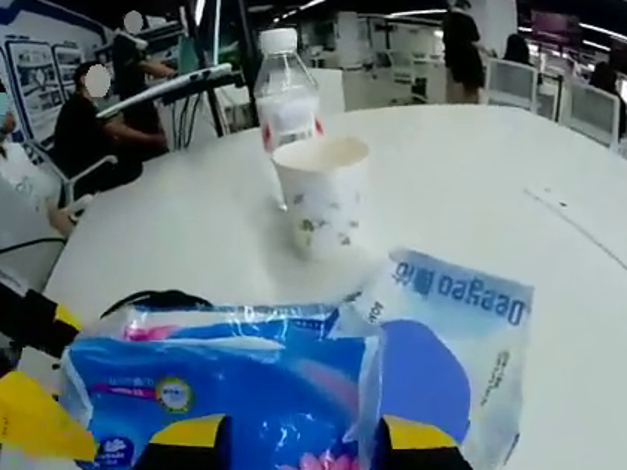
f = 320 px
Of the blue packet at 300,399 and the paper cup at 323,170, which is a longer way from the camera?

the paper cup

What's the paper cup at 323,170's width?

0.055 metres

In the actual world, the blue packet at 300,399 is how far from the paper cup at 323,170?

0.133 metres

